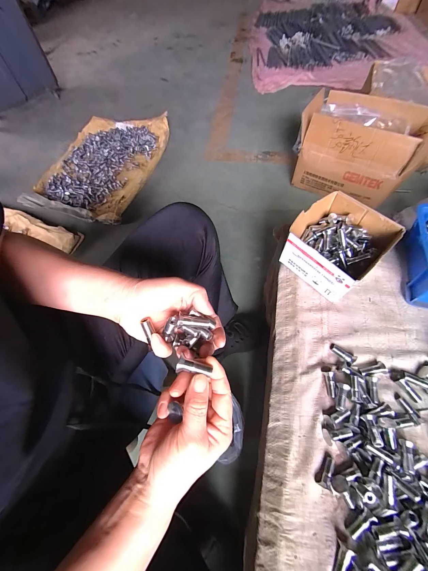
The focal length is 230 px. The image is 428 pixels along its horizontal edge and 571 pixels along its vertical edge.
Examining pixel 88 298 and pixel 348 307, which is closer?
pixel 88 298

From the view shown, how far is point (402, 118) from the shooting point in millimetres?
836

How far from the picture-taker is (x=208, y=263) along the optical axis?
41.9 cm

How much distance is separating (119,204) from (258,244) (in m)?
0.61

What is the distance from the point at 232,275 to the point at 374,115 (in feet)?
2.53

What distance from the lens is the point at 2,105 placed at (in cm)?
144.2

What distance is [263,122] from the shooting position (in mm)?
1362

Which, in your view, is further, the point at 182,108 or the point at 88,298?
the point at 182,108

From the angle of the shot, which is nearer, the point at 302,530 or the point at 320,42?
the point at 302,530

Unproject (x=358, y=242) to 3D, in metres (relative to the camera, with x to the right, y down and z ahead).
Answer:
(0.263, -0.078, 0.425)

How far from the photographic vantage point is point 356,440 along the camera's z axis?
30.9 centimetres

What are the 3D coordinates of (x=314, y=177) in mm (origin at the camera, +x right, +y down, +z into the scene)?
(400, -430, 932)

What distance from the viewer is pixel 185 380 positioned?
0.758ft

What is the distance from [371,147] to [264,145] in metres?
0.66

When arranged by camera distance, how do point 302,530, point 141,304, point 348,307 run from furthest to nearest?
point 348,307
point 302,530
point 141,304

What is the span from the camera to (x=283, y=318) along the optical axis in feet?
1.36

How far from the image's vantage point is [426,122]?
85.0 centimetres

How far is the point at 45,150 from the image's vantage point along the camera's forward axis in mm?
1407

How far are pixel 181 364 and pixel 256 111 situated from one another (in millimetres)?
1674

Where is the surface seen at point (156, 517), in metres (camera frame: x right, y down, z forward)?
(-0.047, 0.191, 0.192)

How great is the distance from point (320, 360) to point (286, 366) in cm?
5.5

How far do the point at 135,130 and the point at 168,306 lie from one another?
1.40m

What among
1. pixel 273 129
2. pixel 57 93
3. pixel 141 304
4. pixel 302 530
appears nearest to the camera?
pixel 141 304
